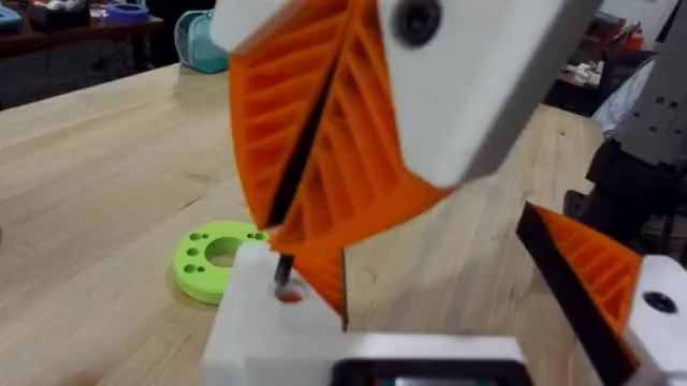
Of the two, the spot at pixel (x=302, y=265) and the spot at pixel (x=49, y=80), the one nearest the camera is the spot at pixel (x=302, y=265).
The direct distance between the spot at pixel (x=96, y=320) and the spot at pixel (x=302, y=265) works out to 220 mm.
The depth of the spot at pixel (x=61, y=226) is 369 mm.
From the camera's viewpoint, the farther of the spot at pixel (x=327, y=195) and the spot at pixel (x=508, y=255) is the spot at pixel (x=508, y=255).
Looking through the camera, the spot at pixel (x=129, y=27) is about 1246 mm away.
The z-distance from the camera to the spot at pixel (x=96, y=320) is 300 mm.
